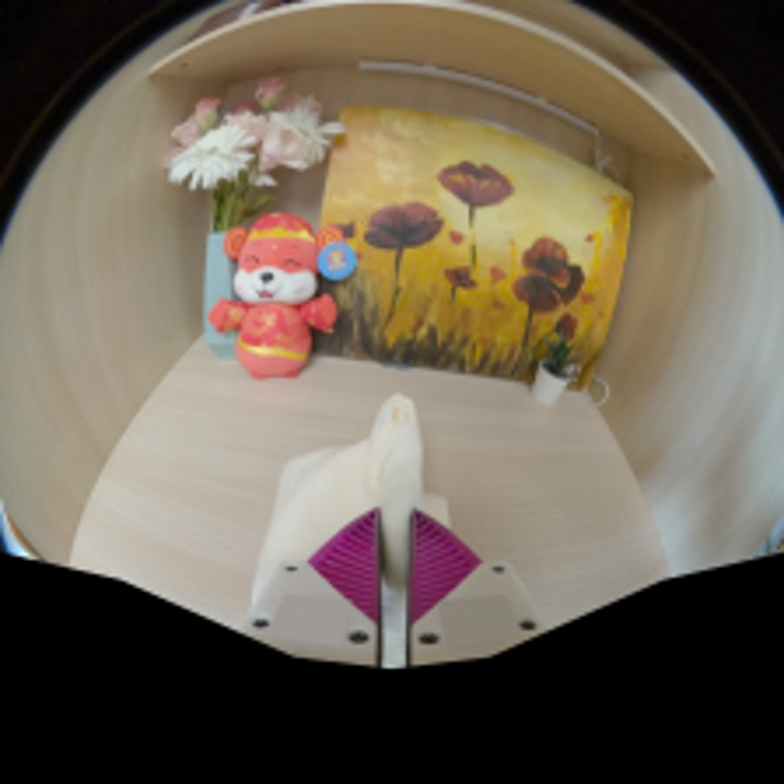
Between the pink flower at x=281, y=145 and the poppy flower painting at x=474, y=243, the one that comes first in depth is the pink flower.
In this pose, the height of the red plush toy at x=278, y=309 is 20.5 centimeters.
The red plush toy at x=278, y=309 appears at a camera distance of 35.7 centimeters.
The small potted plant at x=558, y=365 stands 11.9 centimeters high.
